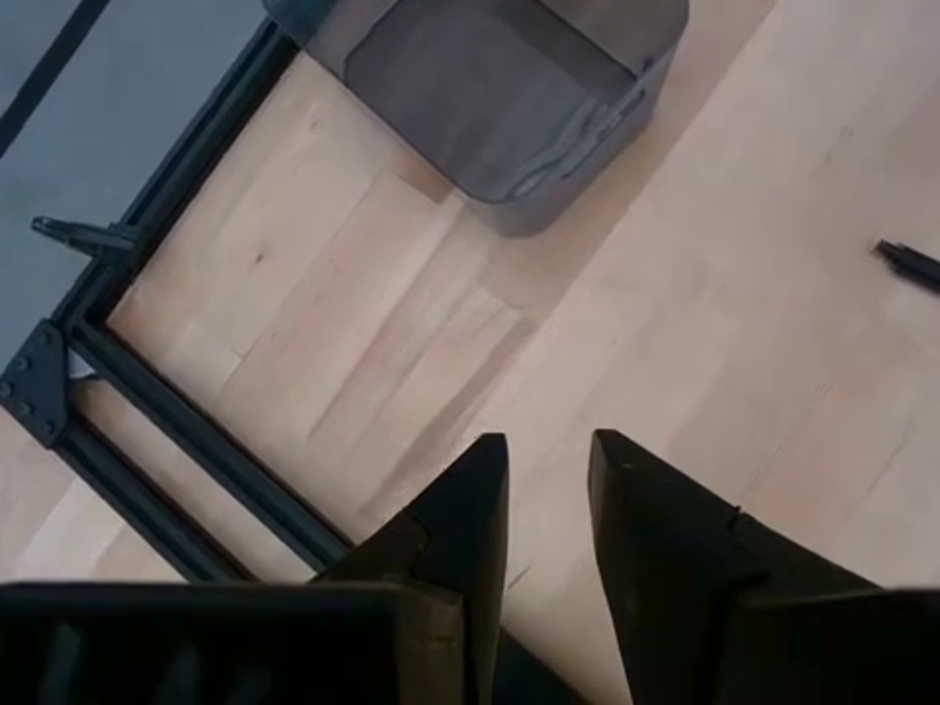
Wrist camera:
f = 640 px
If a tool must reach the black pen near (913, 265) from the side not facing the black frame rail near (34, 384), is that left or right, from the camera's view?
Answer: right
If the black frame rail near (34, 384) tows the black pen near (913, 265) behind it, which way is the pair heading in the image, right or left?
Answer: left
